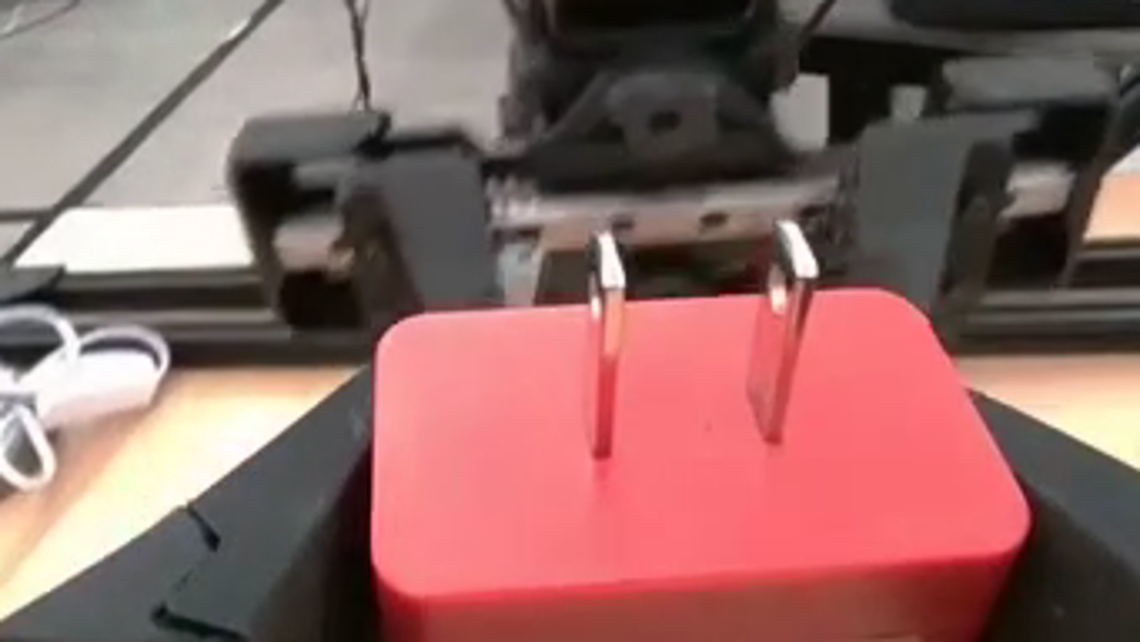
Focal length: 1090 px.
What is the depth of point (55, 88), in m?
3.40
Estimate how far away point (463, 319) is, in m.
0.09
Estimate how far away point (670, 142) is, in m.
0.23
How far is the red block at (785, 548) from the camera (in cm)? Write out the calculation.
True span ≈ 4.5 cm
Opposite edges: (372, 548), (1017, 548)
Span in pixels = 1017 − 372 = 645 px
Distance from the camera = focal length × true span / span in pixels = 1090 × 4.5 / 645 = 7.6 cm
